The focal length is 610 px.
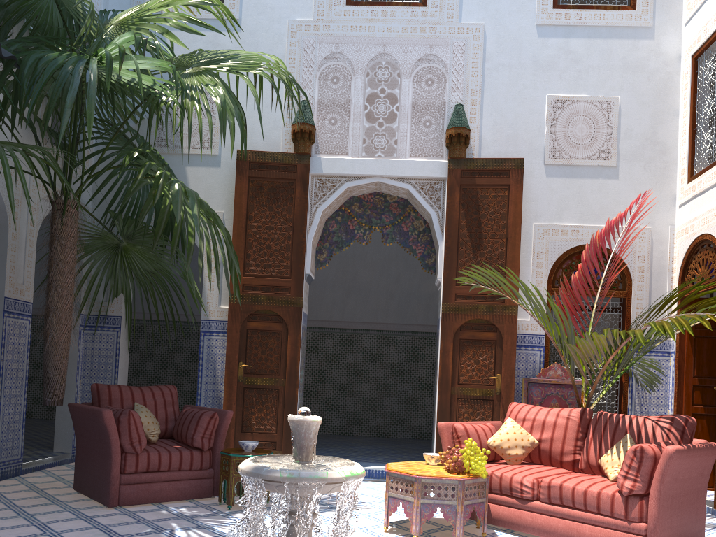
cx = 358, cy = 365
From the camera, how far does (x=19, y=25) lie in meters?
3.94

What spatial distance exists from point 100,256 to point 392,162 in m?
2.38

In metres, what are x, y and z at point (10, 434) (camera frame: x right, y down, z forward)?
(-2.29, 0.46, 4.04)

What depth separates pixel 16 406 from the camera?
161 inches

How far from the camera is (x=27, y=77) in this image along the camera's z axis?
2.70 metres

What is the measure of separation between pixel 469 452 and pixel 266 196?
109 inches

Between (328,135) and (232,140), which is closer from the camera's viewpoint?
(232,140)

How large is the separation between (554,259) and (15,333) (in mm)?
3901

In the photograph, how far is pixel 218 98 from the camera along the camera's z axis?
3400mm

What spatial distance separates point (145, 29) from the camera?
348cm

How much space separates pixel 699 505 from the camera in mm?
3017

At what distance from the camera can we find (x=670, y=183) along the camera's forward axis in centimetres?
474

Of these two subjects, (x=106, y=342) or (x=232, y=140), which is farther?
(x=106, y=342)

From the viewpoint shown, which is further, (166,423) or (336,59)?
(336,59)

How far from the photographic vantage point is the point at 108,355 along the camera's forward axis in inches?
194

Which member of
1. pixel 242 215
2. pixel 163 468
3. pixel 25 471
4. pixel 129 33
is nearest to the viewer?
pixel 129 33

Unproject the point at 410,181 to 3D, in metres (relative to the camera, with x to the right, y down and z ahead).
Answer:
(0.41, -1.45, 4.85)

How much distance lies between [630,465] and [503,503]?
2.40ft

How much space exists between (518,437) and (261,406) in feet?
6.85

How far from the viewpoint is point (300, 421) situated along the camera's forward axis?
1.92 meters

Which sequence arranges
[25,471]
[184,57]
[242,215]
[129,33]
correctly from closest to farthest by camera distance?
[129,33] → [184,57] → [25,471] → [242,215]

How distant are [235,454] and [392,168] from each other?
265 centimetres

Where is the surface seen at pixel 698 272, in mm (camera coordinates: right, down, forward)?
(2431, -663, 4368)
